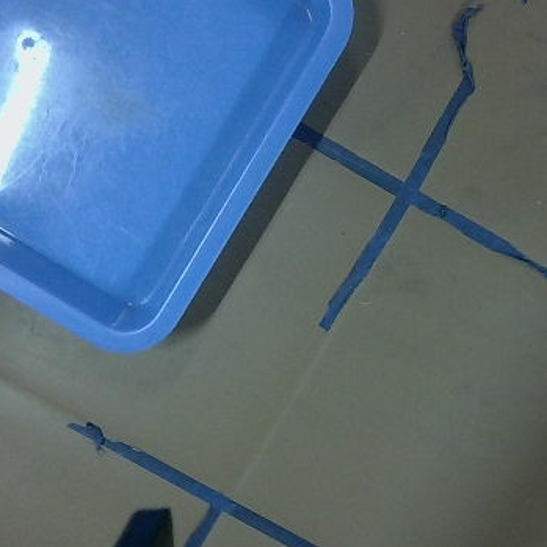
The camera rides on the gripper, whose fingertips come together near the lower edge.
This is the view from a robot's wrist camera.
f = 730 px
**Question:** After a 43 centimeters push forward along its pointing axis, is the end effector still shy of the shallow blue plastic tray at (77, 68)?
**Answer:** nope

**Question:** Does the shallow blue plastic tray lie on the left-hand or right-hand side of the gripper?
**Answer:** To line up with the shallow blue plastic tray, the gripper must shift left.

**Question:** by how far is the shallow blue plastic tray above or below the gripper axis in the wrist cam image
Give it in cm.
**Answer:** The vertical component of the shallow blue plastic tray's offset from the gripper axis, in the wrist image, is 14.3 centimeters up.

